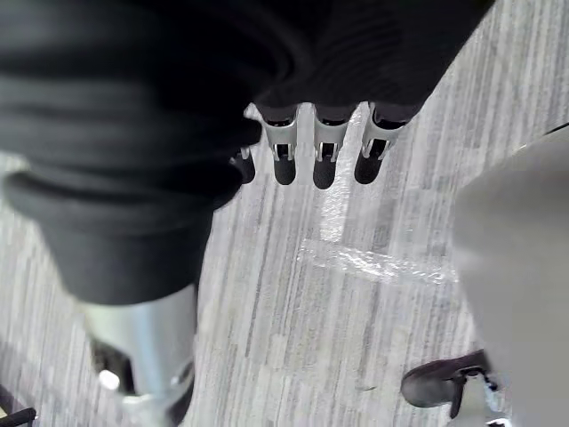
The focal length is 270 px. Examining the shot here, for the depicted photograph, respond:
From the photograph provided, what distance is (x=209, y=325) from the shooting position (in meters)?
0.725

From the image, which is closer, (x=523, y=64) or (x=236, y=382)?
(x=523, y=64)

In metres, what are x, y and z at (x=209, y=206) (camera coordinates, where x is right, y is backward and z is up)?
(-0.016, -0.062, 0.004)

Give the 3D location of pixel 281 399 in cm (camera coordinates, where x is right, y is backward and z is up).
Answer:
(0.8, -63.0, -41.3)

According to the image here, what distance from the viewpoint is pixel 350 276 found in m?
0.581

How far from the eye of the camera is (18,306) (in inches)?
45.11

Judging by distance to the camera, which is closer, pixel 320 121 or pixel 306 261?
pixel 320 121

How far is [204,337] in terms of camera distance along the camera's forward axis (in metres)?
0.728

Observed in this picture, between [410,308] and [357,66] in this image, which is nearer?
[357,66]

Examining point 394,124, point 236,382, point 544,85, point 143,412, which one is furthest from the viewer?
point 236,382

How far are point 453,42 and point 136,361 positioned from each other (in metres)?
0.113

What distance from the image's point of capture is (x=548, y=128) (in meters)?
0.462

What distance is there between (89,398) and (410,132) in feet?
4.135

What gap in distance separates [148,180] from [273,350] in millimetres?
670

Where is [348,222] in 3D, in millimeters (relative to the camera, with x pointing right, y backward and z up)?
(155, -589, 2)

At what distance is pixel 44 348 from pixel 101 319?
140.3cm

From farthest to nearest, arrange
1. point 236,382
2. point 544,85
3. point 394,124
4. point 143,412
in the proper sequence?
point 236,382, point 544,85, point 394,124, point 143,412

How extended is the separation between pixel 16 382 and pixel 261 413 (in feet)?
3.954

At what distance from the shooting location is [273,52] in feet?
0.193

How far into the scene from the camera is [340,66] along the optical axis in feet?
0.242

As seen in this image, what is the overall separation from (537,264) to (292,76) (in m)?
0.178

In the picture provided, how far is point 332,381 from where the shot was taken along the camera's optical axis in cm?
58.7

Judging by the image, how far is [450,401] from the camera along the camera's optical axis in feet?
1.569
